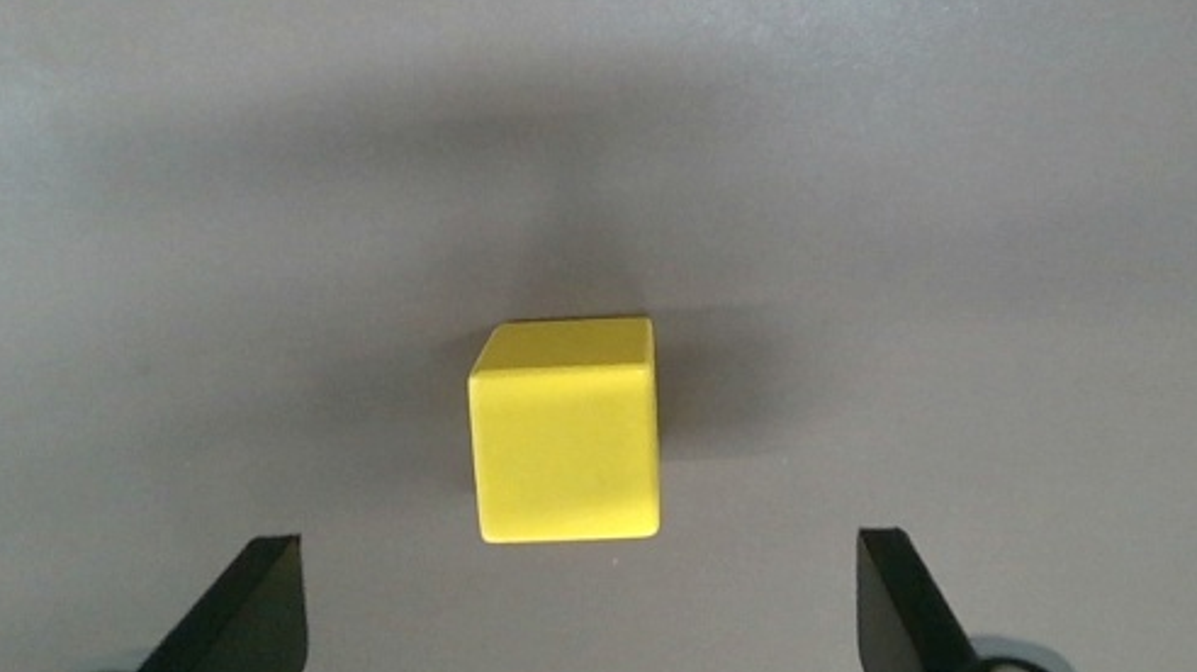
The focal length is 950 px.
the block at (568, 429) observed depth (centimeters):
25
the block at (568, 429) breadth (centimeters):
5
